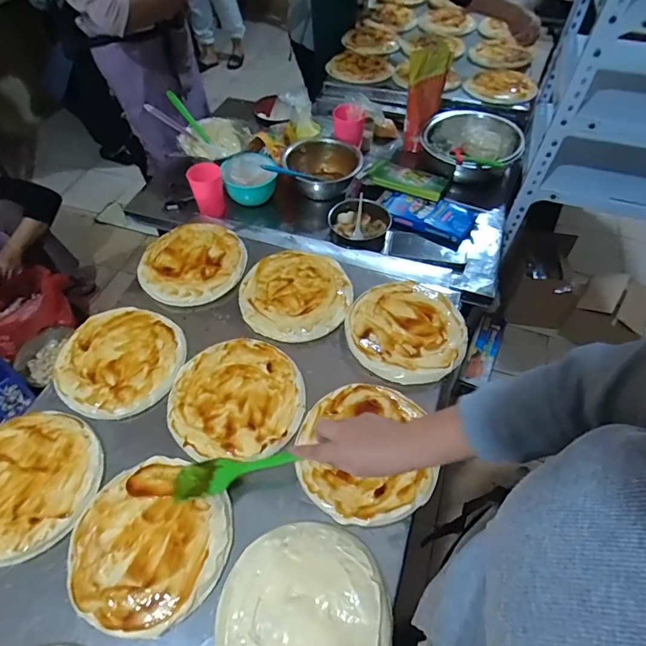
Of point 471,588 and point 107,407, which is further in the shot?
point 107,407

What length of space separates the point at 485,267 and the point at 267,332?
0.511 meters

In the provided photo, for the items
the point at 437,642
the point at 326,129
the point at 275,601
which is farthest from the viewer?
the point at 326,129

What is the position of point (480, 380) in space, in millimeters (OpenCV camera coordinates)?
(544, 197, 1497)

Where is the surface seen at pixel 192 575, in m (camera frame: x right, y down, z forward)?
(-0.159, 0.306, 0.527)

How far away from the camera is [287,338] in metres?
0.745

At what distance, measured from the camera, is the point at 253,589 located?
514 millimetres

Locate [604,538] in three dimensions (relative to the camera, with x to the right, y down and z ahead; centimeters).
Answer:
(13.6, 10.4, 21.0)

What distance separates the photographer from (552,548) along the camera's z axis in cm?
22.5

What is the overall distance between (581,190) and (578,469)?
90.0 cm

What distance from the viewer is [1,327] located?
4.972ft

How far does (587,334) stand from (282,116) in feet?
4.418

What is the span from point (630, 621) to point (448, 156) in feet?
3.638

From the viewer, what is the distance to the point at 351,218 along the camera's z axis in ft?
3.325

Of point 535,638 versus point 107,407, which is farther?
point 107,407

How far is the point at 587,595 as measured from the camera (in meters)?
0.204

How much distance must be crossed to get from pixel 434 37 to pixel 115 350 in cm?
149.8

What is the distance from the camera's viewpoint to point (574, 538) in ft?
0.722

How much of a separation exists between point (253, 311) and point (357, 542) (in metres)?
0.403

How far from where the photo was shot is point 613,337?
1598 mm

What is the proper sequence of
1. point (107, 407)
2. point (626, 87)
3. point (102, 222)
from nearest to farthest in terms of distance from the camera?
point (107, 407) < point (626, 87) < point (102, 222)

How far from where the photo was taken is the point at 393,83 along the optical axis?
1.313m

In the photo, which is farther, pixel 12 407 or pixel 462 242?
pixel 12 407
